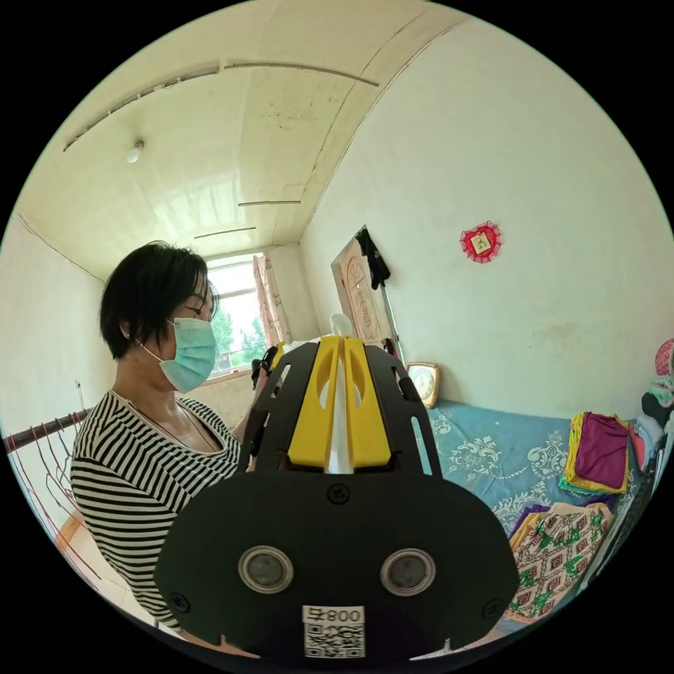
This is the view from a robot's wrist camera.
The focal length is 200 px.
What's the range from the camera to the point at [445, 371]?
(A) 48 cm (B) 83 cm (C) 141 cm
(C)

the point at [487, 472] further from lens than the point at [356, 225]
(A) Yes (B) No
(B)

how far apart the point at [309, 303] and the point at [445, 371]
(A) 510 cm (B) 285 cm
(B)

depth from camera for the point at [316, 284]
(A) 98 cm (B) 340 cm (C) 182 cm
(B)

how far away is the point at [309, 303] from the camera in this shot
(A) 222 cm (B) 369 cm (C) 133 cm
(B)

